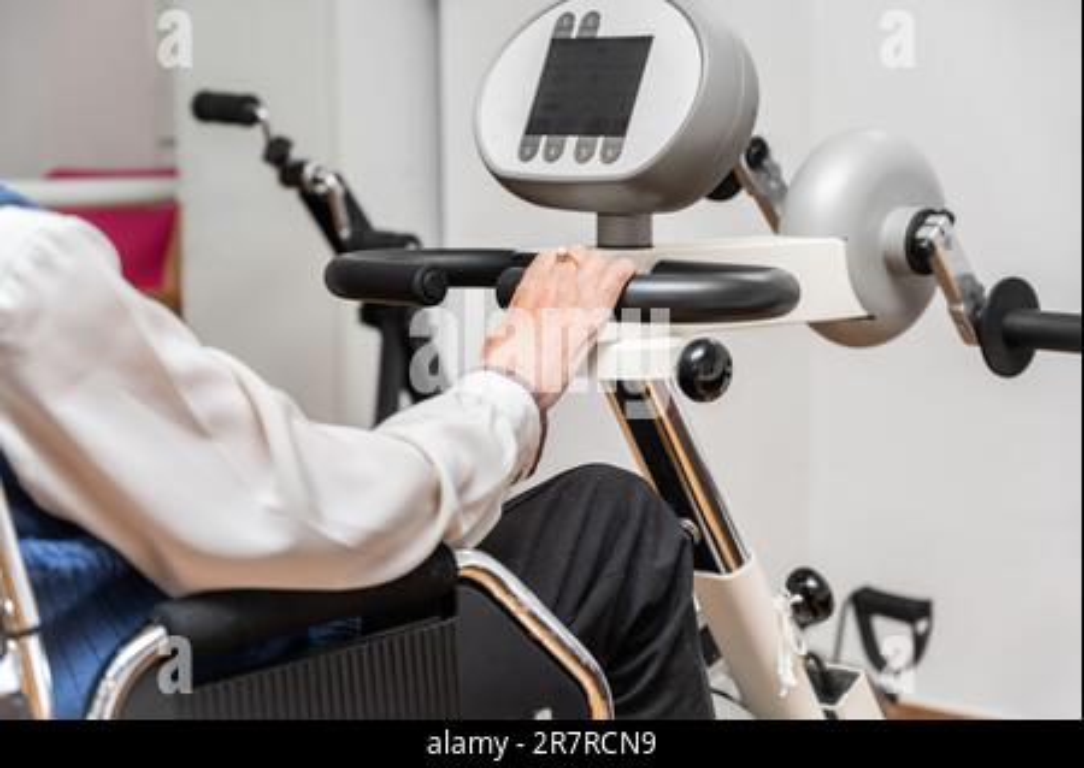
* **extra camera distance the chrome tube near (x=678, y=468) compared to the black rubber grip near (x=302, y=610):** 0.44 m
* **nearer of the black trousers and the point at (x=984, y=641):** the black trousers
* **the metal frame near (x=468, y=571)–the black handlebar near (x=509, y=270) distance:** 0.38 m
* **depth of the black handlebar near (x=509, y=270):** 2.06 m
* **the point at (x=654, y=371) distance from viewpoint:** 2.05 m
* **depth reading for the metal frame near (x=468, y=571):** 1.80 m
